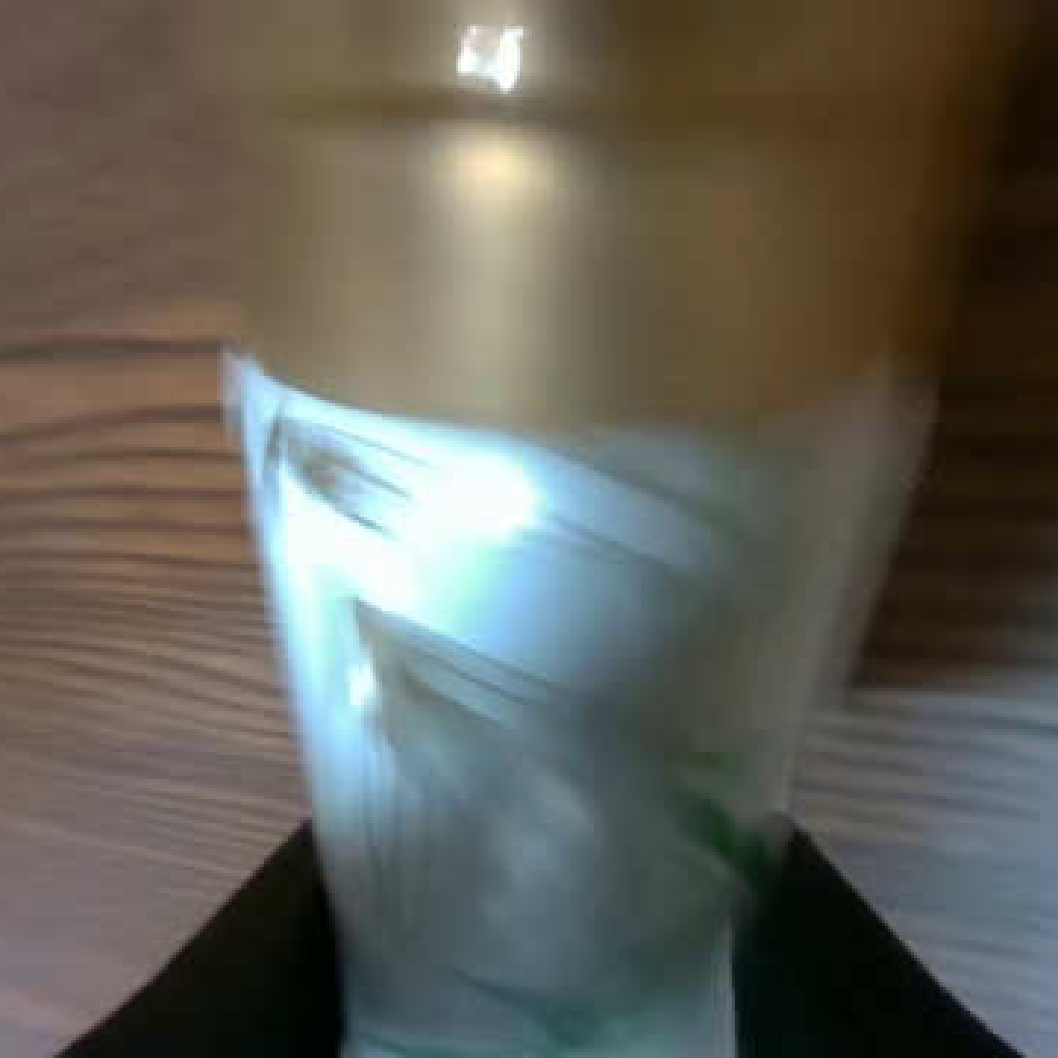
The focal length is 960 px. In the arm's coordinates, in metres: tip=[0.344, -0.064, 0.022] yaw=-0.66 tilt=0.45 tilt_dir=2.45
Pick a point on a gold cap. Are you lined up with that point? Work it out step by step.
Gold cap: pixel (598, 195)
Where the gripper would land: (618, 720)
Gap right in the picture ≈ 0.004 m
Gap up in the picture ≈ 0.064 m
Picture right, in the arm's axes = (cos(yaw), sin(yaw)) = (cos(-0.66), sin(-0.66)) = (0.790, -0.613)
Picture up, in the arm's axes = (-sin(yaw), cos(yaw)) = (0.613, 0.790)
Move = gap right × picture right + gap up × picture up = 0.004 × (0.790, -0.613) + 0.064 × (0.613, 0.790) = (0.042, 0.048) m
Target = tip + move = (0.344, -0.064) + (0.042, 0.048) = (0.386, -0.016) m
Length of the move = √(0.042² + 0.048²) = 0.064 m
Lined up (within 0.02 m)? 0.064 ≥ 0.02, so no
